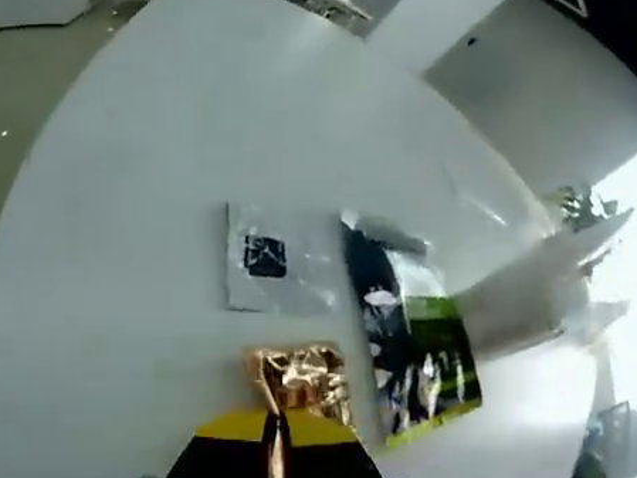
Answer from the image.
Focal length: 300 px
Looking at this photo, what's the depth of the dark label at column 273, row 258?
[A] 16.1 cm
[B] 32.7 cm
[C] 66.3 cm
A
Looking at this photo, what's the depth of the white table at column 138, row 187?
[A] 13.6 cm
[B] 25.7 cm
A
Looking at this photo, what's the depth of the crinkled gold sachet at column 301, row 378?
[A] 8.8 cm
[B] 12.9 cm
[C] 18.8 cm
B
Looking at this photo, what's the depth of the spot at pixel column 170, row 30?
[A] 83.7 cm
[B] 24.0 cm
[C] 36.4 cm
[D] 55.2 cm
B
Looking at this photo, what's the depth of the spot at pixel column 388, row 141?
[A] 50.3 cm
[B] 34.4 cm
B
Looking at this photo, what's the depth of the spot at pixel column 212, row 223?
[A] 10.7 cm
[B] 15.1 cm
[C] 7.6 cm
B
